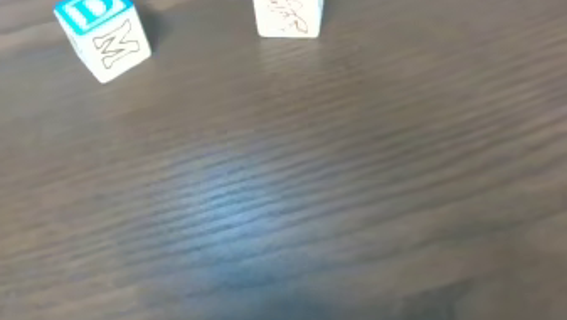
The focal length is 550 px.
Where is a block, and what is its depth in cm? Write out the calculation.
Pixel: (95, 12)
Endpoints: (74, 46), (136, 12)
Apparent span = √((136 - 74)² + (46 - 12)²) = 71 px
True span ≈ 3.2 cm
Depth = focal length · true span / apparent span = 550 · 3.2 / 71 = 24.8 cm
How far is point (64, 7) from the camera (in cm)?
25.1
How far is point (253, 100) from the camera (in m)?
0.247
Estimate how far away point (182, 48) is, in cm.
27.0
